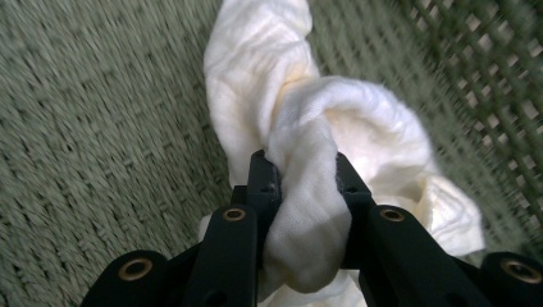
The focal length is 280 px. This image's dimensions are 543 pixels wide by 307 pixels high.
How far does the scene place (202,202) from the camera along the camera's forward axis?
141 mm

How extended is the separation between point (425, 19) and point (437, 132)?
0.07 metres

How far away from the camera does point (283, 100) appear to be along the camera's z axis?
0.349ft

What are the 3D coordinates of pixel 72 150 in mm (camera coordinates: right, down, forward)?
(-96, -2, 133)

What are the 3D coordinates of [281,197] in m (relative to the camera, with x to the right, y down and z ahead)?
(0.003, 0.013, 0.084)

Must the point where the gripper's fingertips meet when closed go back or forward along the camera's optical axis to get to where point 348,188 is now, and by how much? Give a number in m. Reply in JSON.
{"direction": "back", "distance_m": 0.033}

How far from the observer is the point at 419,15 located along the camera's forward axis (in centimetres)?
16.2

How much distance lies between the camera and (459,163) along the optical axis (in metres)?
0.16

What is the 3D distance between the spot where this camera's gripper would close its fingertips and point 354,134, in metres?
0.03

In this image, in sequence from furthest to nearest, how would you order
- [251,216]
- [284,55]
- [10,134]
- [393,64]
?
[393,64]
[10,134]
[284,55]
[251,216]

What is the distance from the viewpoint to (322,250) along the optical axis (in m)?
0.07

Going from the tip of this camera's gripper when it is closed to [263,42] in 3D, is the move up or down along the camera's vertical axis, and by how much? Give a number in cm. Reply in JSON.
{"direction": "up", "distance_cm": 5.3}

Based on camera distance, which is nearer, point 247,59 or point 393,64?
point 247,59

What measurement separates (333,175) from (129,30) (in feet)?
0.43

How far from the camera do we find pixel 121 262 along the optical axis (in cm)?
5.8

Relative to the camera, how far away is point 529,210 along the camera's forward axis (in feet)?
0.55

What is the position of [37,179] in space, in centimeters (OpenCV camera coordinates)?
(-11.0, 1.2, 12.9)

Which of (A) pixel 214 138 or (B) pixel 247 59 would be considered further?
(A) pixel 214 138

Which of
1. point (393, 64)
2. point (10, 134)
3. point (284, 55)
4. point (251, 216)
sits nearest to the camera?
point (251, 216)

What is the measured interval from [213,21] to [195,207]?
0.329ft

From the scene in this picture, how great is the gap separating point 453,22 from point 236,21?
4.56 inches

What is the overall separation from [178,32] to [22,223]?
0.12 m

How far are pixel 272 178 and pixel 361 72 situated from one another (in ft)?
0.34

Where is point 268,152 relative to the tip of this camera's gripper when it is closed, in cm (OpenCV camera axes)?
(-1.1, -0.8, -1.5)

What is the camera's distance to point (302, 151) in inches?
3.56

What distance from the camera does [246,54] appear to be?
112mm

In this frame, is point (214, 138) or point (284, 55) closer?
point (284, 55)
